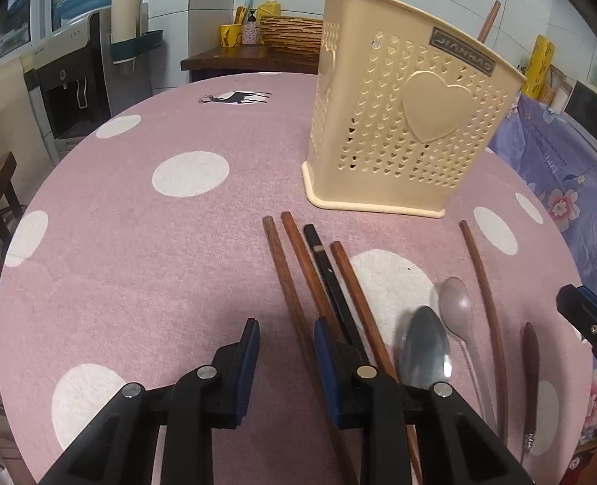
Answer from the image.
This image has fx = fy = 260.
(1) What margin of depth does point [273, 181] have over point [336, 243]?
Solution: ~4.0 cm.
(2) What margin of depth does point [484, 211] have over point [87, 347]?
Solution: ~14.0 cm.
(3) What margin of depth does point [321, 127] have over point [115, 338]?
Solution: ~5.1 cm.
